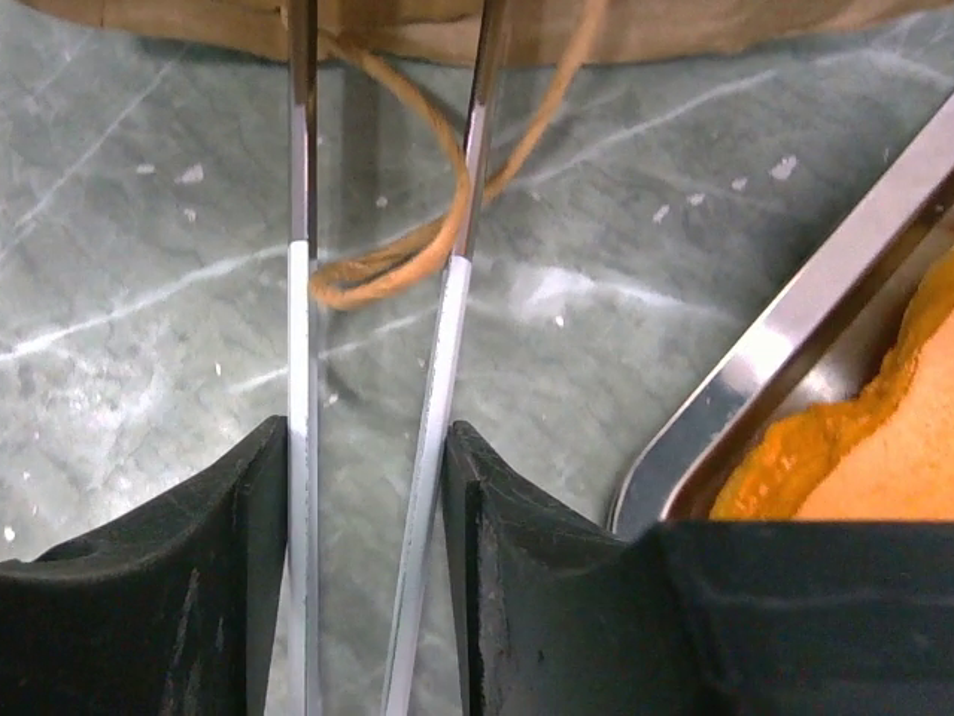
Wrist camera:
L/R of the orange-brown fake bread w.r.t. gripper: right
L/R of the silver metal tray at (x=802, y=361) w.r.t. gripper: right
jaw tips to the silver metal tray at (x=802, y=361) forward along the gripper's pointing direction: 9 mm
